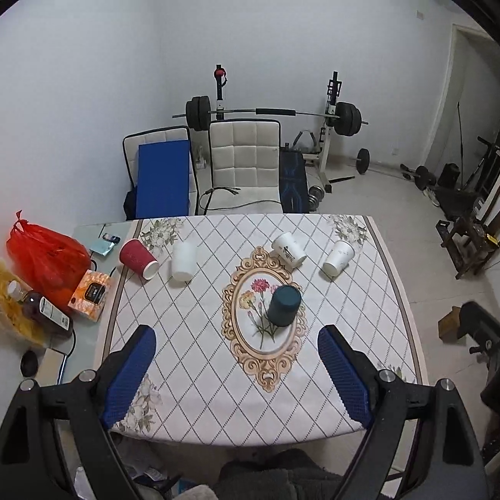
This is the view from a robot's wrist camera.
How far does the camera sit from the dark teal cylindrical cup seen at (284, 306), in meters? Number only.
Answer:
0.47
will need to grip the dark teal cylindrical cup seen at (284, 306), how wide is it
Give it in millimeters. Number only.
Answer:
63
